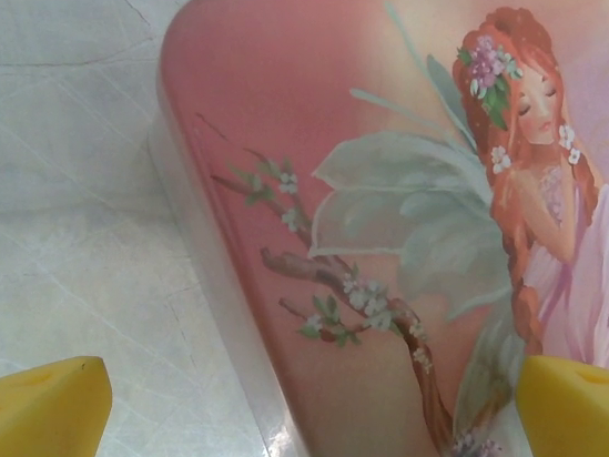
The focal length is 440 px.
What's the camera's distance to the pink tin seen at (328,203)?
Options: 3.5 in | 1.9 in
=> 3.5 in
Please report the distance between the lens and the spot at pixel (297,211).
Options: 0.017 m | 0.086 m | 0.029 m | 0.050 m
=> 0.086 m
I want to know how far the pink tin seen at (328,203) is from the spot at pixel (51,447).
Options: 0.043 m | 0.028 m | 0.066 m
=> 0.066 m
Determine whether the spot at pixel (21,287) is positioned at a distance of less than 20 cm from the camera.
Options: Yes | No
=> Yes
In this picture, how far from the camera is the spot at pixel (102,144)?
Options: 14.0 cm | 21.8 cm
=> 14.0 cm
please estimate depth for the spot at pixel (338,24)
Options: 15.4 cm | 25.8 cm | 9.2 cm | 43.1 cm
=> 9.2 cm
